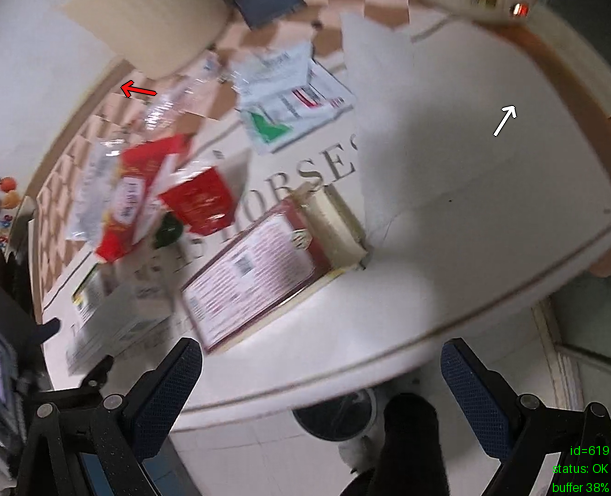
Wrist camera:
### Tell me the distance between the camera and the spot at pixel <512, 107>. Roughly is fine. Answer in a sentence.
The range from the camera to the spot at pixel <512, 107> is 13 cm.

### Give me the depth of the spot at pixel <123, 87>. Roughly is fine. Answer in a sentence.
The spot at pixel <123, 87> is at a depth of 31 cm.

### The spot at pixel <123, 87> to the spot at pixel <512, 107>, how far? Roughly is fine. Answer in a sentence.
Taking depth into account, the spot at pixel <123, 87> and the spot at pixel <512, 107> are 47 cm apart.

